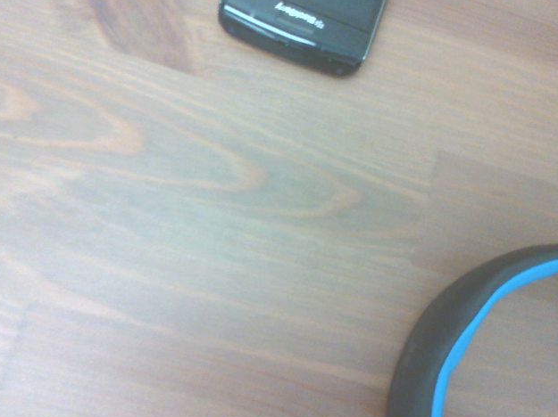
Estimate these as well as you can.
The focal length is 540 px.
In this image, is the point at (351,216) over 100 millimeters away from the camera? Yes.
camera to the point at (522,174) distance pls
In millimeters, please. I'd say 215 millimeters.
Given 100 millimeters, is the point at (418,55) nearer the camera than that? No.
Work out how far the point at (531,253) is from the camera's viewpoint. In millimeters, please. Estimated at 189 millimeters.
So how far away from us is the point at (409,325) in this picture (millimeters)? 201 millimeters from the camera.
Looking at this photo, what's the depth of the point at (530,408) (millimeters)? Estimated at 203 millimeters.
What's the depth to the point at (524,216) (millimeters)? Roughly 213 millimeters from the viewpoint.
